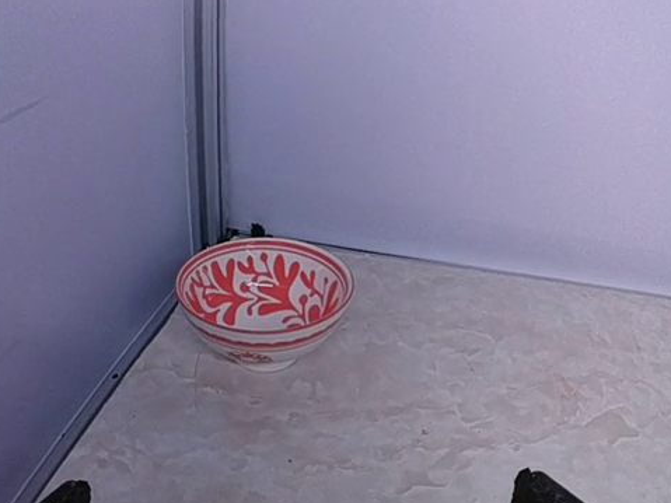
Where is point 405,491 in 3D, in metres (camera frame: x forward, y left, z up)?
(0.244, -0.039, -0.128)

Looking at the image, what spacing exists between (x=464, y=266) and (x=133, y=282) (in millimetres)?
327

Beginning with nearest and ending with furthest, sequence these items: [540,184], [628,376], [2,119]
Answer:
[2,119] < [628,376] < [540,184]

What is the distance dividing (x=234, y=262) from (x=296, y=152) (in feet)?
0.575

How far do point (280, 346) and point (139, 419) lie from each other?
0.325ft

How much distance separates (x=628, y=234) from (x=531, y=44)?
0.726 ft

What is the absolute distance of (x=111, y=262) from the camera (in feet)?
1.166

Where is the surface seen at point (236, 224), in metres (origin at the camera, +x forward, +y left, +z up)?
(0.537, 0.109, 0.030)

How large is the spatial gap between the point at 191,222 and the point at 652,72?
488 millimetres

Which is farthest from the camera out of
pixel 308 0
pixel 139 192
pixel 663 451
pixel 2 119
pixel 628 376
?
pixel 308 0

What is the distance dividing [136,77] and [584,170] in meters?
0.416

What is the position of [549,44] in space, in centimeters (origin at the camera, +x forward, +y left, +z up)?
(40.0, -19.9, 18.9)

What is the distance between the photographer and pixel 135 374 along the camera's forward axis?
30.6cm

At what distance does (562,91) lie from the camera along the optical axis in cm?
41.7

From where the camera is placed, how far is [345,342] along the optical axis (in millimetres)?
358

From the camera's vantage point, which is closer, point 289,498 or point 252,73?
point 289,498

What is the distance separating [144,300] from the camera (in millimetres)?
417

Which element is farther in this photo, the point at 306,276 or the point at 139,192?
the point at 139,192

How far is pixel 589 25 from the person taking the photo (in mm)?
384

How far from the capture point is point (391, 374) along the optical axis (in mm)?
328

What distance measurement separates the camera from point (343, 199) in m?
0.503

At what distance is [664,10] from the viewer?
35.9cm

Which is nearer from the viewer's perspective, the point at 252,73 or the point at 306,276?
the point at 306,276
